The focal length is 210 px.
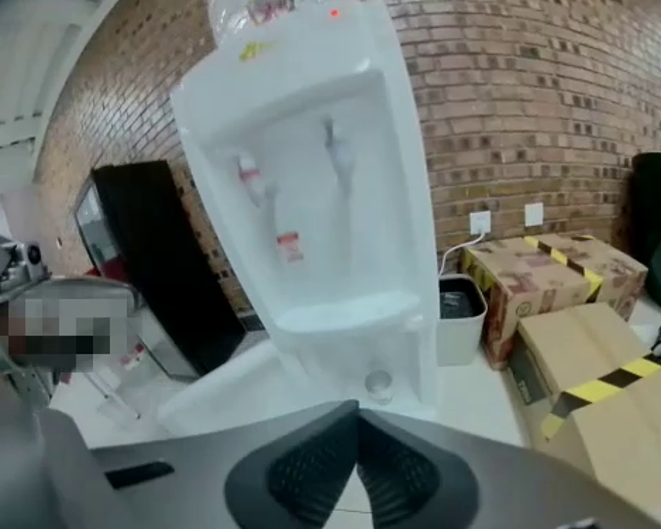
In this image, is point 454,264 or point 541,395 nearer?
point 541,395

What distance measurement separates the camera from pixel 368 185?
0.27m

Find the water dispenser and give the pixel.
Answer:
(327, 192)

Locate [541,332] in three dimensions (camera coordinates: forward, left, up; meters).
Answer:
(0.344, -0.500, -0.145)

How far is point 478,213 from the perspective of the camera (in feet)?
2.30

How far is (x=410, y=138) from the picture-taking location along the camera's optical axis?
0.700ft

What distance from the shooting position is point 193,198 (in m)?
0.96

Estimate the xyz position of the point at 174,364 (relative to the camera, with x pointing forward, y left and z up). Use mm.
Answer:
(895, 810, -473)

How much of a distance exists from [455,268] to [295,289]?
740 mm

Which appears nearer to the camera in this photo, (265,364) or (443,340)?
(265,364)

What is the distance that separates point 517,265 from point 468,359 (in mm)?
340

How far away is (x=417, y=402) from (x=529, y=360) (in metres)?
0.31

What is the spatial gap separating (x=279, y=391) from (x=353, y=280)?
30.2cm

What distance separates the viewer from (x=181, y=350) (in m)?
0.83

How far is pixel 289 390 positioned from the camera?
0.42 meters

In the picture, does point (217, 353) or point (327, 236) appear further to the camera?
point (217, 353)

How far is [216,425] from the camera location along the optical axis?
338mm

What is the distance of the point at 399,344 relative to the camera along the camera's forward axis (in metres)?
0.38
